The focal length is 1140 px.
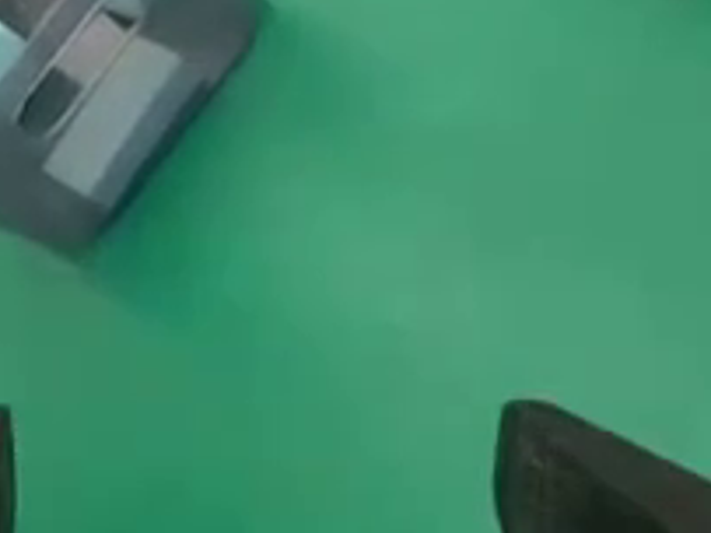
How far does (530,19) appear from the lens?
1.165 ft

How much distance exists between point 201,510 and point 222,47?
0.525 ft

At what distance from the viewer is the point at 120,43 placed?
0.361 m

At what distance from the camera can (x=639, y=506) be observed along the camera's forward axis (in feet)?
0.284

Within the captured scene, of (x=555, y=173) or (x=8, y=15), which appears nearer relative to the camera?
(x=555, y=173)

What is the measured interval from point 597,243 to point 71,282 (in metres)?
0.187

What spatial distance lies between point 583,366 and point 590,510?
0.705ft

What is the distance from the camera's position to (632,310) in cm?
30.3

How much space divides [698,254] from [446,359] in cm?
6.9

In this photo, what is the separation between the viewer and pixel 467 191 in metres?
0.341

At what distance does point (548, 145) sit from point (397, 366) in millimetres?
75

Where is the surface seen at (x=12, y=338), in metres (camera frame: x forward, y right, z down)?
(0.405, -0.127, 0.027)

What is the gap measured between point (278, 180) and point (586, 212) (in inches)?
4.08

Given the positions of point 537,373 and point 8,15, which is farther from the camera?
point 8,15

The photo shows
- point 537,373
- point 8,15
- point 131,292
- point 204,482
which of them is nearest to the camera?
point 537,373

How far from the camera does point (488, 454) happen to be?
305mm

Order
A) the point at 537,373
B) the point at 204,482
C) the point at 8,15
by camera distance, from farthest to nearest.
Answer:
the point at 8,15
the point at 204,482
the point at 537,373

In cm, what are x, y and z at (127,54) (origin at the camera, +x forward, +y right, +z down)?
(36.6, -7.5, -7.0)

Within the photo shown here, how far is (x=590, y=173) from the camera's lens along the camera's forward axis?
325 mm

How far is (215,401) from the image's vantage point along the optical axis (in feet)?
1.151

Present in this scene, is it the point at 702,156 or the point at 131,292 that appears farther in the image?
the point at 131,292

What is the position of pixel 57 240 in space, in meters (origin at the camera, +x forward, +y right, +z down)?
(0.394, -0.106, -0.009)

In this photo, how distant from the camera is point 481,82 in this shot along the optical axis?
1.160ft
